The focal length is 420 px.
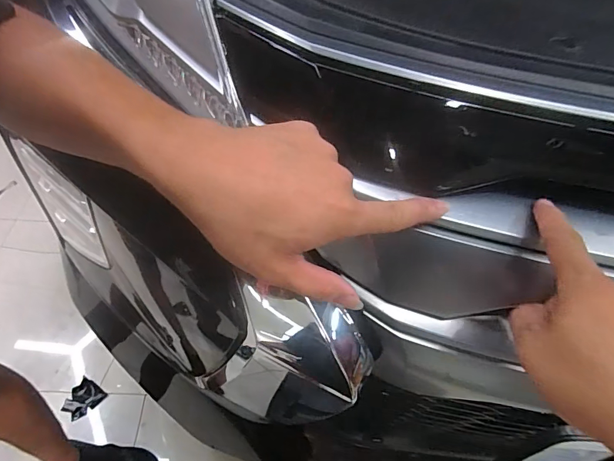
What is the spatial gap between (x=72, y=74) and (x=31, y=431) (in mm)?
765

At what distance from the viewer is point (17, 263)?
1316 millimetres

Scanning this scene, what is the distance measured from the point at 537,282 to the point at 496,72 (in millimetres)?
158

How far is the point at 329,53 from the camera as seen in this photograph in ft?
0.970

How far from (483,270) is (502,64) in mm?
156

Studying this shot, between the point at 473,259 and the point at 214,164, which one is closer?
the point at 214,164

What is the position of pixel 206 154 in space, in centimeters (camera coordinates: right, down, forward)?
(-5.6, -4.3, 23.0)

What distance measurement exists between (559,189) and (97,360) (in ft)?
3.939

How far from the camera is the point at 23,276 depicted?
129.7 centimetres

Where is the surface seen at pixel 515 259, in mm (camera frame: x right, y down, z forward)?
(161, 23, 333)

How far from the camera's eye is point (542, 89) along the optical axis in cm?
29.2

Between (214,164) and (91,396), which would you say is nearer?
(214,164)

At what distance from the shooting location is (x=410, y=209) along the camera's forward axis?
281 mm

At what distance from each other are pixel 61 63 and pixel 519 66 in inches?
12.45

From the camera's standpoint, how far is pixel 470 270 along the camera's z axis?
34.8cm

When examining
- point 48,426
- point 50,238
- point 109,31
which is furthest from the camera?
point 50,238

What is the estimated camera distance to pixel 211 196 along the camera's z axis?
0.750 ft

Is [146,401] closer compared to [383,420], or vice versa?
[383,420]

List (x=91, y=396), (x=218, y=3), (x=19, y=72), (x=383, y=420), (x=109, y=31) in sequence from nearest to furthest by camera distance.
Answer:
(x=19, y=72)
(x=218, y=3)
(x=109, y=31)
(x=383, y=420)
(x=91, y=396)

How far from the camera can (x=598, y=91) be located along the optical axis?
0.295 m

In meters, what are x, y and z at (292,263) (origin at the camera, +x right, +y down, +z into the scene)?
(-0.009, 0.020, 0.249)

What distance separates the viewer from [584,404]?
0.212 metres

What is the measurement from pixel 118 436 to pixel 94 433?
63 millimetres
